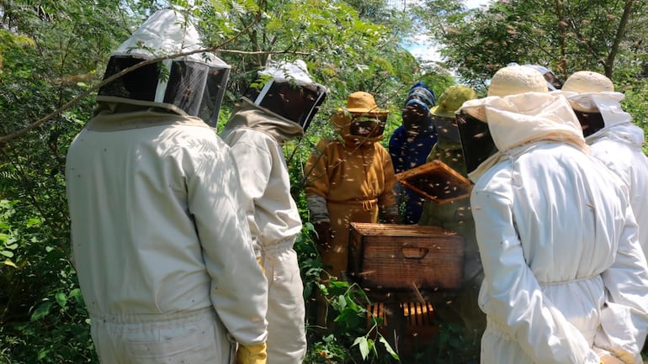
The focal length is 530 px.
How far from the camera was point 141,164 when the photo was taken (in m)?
1.90

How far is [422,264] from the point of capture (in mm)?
3617

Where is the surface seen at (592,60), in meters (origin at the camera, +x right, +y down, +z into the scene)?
(3.03, -1.38, 6.03)

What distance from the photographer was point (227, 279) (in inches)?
78.0

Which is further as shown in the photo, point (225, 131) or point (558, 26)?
point (558, 26)

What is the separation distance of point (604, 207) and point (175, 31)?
183 cm

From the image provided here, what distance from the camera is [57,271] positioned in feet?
11.9

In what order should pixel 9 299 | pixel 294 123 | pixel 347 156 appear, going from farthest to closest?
pixel 347 156 → pixel 9 299 → pixel 294 123

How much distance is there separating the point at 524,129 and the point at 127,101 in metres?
1.51

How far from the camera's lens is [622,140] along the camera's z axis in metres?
3.30

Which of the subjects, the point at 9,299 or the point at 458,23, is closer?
the point at 9,299

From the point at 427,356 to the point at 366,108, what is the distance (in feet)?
6.77

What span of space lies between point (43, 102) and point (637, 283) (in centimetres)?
321

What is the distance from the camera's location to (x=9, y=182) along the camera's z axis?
335cm

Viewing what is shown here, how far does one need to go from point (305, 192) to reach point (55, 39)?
2275 mm

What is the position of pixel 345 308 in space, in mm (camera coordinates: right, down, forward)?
(152, 893, 3766)

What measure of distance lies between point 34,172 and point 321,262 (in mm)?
2093

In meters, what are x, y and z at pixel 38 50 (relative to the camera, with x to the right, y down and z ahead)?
(-1.81, -0.84, 3.37)

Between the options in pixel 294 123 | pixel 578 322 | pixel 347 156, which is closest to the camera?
pixel 578 322

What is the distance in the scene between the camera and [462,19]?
21.4 ft

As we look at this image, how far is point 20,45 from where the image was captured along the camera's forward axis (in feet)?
11.0

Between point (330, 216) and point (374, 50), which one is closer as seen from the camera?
point (374, 50)

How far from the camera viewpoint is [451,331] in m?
3.87
